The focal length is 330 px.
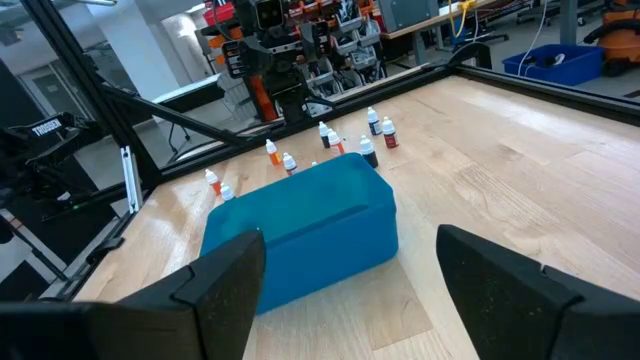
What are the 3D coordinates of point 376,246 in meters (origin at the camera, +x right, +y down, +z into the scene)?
(0.048, 0.058, 0.287)

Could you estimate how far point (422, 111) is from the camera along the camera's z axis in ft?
1.923

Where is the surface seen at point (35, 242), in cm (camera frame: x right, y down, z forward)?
(-193.7, 41.5, 215.1)

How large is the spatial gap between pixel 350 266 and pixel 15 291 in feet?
8.543

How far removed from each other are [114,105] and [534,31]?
374.8 centimetres

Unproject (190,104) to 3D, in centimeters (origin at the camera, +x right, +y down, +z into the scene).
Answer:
(-157.7, -91.4, 383.6)

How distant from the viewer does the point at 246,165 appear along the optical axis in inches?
25.79

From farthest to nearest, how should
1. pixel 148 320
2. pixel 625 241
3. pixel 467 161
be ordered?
pixel 467 161
pixel 625 241
pixel 148 320

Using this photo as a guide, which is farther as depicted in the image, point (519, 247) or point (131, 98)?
point (131, 98)

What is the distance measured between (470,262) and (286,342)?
21.6 centimetres

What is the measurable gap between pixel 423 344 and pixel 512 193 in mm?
191

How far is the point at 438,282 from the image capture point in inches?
10.38

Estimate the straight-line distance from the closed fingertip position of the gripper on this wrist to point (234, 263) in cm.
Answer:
4.6

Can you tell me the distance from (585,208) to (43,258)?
113.49 inches

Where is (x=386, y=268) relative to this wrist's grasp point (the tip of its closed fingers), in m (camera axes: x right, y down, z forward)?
(0.048, 0.061, 0.185)

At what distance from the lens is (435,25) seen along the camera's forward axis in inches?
84.76

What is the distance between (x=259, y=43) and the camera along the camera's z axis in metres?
0.499

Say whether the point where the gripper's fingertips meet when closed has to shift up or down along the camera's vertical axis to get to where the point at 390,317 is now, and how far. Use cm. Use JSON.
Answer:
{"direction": "down", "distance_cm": 8.7}

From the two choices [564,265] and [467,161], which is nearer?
[564,265]

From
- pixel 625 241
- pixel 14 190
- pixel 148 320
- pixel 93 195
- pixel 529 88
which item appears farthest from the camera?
pixel 93 195

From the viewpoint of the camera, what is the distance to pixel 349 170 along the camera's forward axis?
0.324 meters

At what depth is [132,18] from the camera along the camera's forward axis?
366.0cm

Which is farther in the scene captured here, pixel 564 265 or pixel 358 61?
pixel 358 61

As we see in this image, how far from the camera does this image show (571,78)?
215.5cm

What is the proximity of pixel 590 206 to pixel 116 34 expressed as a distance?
15.246 feet

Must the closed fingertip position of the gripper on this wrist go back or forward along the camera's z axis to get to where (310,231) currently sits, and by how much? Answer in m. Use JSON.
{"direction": "forward", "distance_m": 0.156}

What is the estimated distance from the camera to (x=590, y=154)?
0.332 m
